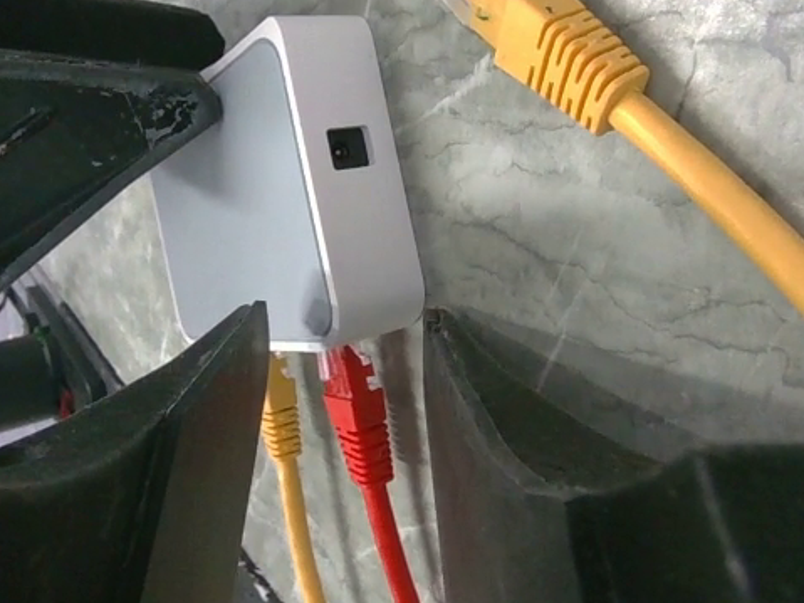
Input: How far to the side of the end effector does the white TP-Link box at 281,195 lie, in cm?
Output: 1.3 cm left
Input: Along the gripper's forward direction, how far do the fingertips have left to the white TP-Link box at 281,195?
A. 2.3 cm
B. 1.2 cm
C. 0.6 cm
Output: A. 2.3 cm
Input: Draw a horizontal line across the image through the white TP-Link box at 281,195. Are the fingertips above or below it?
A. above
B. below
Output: B. below
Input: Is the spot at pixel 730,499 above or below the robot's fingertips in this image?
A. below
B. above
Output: A. below
